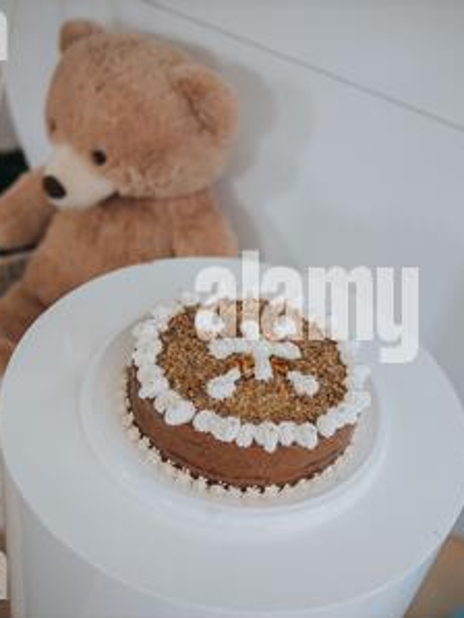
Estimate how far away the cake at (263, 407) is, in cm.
95.4
